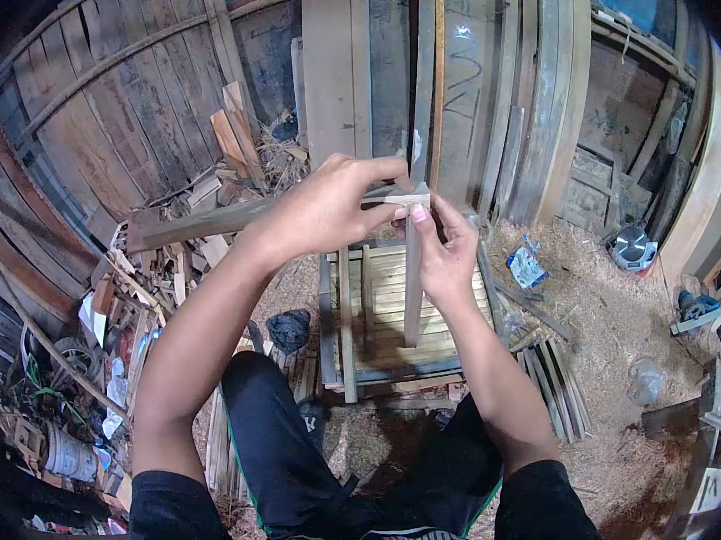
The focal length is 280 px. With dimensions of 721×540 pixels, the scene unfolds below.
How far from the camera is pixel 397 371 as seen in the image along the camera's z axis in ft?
1.735

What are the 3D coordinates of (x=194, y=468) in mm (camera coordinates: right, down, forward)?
(-169, 199, 187)

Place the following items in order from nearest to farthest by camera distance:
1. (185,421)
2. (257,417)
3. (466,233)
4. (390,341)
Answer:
(185,421)
(466,233)
(257,417)
(390,341)

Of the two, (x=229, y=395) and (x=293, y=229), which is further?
(x=229, y=395)

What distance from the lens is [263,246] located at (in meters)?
0.217

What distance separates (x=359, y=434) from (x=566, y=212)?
1.293m

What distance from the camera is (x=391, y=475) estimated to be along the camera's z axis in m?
0.659

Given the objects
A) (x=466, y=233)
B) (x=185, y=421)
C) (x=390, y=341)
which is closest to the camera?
(x=185, y=421)

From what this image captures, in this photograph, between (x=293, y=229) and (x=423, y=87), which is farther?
(x=423, y=87)

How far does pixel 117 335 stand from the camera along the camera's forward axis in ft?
3.334

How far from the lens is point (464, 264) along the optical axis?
28.4 centimetres

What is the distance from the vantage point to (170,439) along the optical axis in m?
0.182

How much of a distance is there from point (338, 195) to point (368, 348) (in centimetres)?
41.0

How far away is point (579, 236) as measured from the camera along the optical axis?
3.176 feet

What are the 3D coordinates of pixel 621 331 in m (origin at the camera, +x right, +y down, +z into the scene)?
(1.024, 0.232, 0.698)

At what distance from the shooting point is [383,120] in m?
1.036

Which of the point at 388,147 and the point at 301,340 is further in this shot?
the point at 388,147

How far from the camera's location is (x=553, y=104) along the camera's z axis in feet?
2.330

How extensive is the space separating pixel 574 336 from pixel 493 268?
418mm

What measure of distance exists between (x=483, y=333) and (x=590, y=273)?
38.60 inches

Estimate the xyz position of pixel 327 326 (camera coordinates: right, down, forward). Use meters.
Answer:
(-0.072, 0.123, 0.600)

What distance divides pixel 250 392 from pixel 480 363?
37.1 cm

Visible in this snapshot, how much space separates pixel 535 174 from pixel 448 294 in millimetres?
938
